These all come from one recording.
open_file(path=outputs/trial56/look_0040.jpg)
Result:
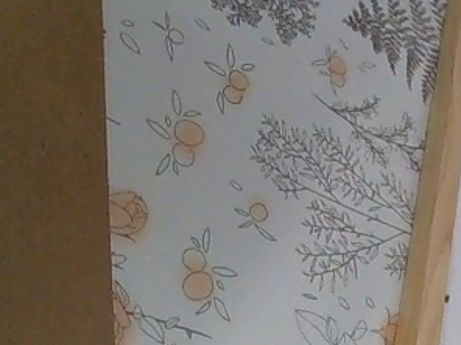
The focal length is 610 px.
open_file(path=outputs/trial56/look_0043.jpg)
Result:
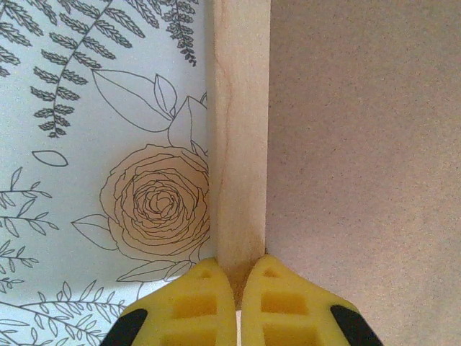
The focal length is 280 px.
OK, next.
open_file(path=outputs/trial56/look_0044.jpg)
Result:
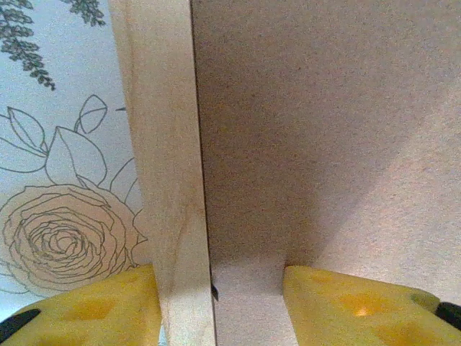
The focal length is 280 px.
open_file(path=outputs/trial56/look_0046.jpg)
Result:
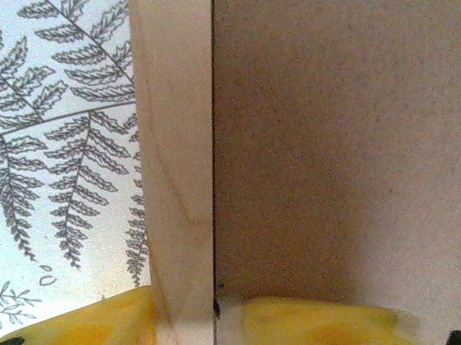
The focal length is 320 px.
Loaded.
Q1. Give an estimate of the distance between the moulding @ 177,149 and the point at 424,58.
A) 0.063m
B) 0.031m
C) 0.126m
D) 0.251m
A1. A

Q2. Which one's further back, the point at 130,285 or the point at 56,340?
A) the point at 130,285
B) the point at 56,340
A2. A

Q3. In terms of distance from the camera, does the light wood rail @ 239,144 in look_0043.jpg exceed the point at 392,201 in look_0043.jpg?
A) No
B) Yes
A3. A

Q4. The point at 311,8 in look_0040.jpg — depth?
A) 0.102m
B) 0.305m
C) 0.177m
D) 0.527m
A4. B

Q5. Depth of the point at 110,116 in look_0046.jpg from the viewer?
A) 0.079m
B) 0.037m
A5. A

